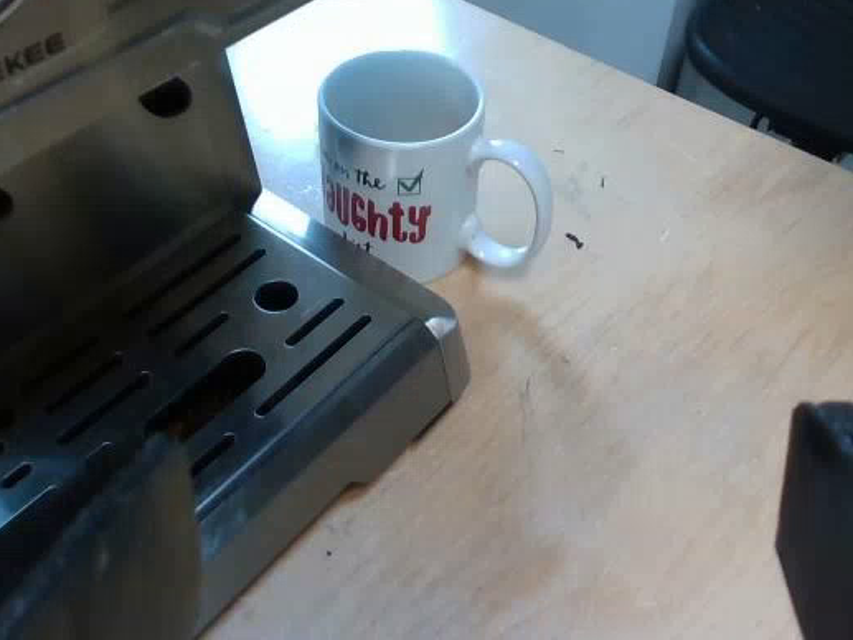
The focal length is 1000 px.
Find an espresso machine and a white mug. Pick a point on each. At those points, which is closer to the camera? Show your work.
Espresso machine: pixel (99, 203), depth ≈ 40.2 cm
White mug: pixel (405, 162), depth ≈ 45.6 cm
Comparison: 40.2 < 45.6
Closer to the camera: espresso machine
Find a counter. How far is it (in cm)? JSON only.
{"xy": [710, 310], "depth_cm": 52.2}
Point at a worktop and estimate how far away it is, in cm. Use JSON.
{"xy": [693, 343], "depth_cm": 50.5}
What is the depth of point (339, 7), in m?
0.709
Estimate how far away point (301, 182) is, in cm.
57.2
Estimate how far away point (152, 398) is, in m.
0.390
